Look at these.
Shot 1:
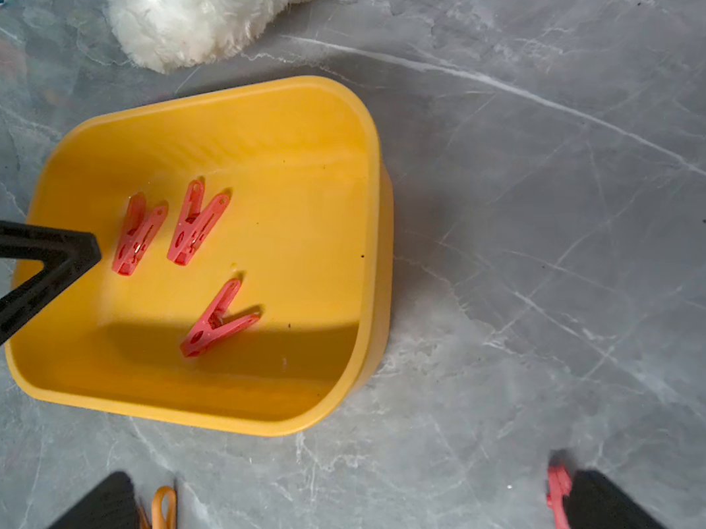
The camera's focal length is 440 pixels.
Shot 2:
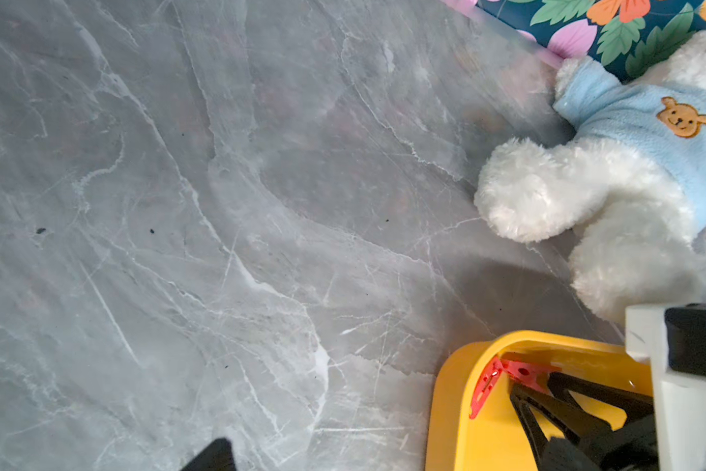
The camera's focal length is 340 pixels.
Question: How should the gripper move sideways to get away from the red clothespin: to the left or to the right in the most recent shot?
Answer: left

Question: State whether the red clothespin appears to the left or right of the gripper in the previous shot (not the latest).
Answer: left

